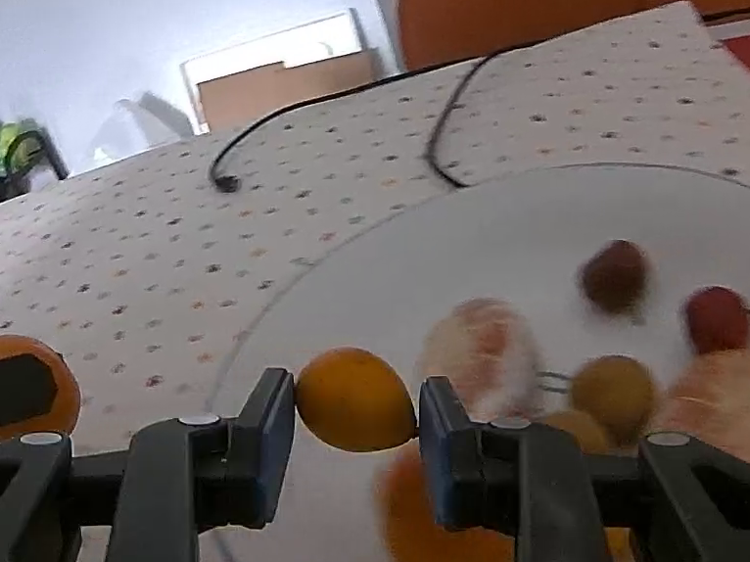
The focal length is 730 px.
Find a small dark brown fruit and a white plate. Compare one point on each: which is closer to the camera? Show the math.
Small dark brown fruit: at (615, 277), depth ≈ 24.5 cm
White plate: at (517, 237), depth ≈ 27.9 cm
Comparison: 24.5 < 27.9
Closer: small dark brown fruit
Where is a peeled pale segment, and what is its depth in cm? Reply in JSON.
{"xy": [729, 400], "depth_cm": 17.9}
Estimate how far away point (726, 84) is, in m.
0.38
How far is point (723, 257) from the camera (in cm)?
23.0
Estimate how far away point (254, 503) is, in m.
0.09
